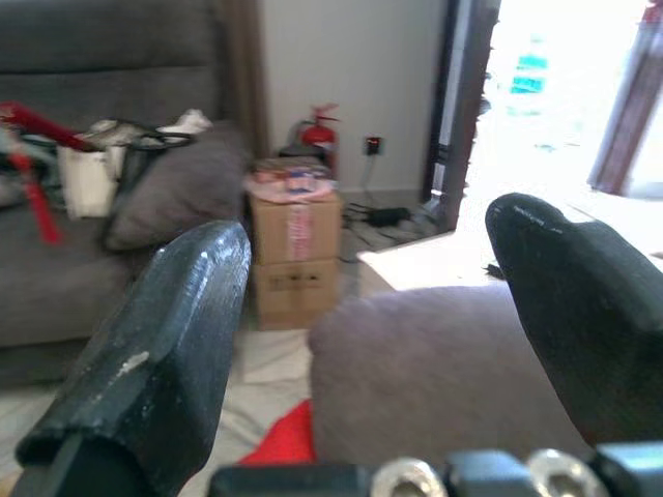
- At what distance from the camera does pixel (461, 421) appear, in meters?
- approximately 0.383 m
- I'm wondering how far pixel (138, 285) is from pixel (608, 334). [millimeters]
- approximately 76 mm
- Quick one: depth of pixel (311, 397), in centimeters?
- approximately 44.8 cm
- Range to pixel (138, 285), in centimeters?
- approximately 6.8 cm
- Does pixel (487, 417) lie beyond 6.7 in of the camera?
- yes
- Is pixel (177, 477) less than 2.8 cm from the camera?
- no
